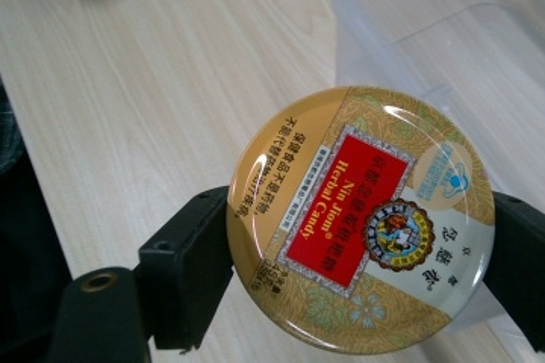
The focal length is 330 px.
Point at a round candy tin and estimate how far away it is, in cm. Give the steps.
Position in the image: (362, 207)
Endpoints: (227, 220), (492, 220)
Span in the image = 492 - 227 = 265 px
True span: about 6.6 cm
Distance = focal length * true span / span in the image = 330 * 6.6 / 265 = 8.2 cm
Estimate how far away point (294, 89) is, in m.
0.261
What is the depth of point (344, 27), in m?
0.279
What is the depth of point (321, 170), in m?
0.083
